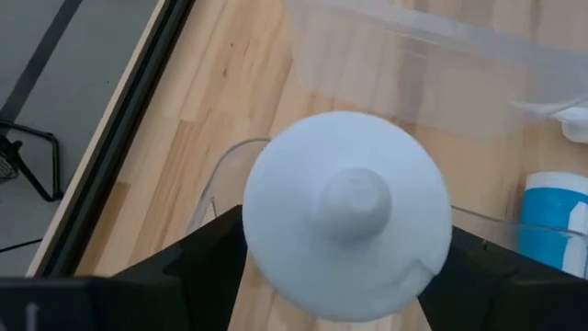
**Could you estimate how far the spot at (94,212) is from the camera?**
Close to 27.0 centimetres.

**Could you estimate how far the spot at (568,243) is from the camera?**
Close to 23.5 centimetres.

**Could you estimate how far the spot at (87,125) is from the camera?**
Close to 115.5 centimetres.

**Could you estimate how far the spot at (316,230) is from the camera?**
Close to 6.2 centimetres.

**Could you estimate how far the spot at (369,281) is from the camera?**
Close to 6.3 centimetres.

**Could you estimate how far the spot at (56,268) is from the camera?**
Close to 25.2 centimetres.

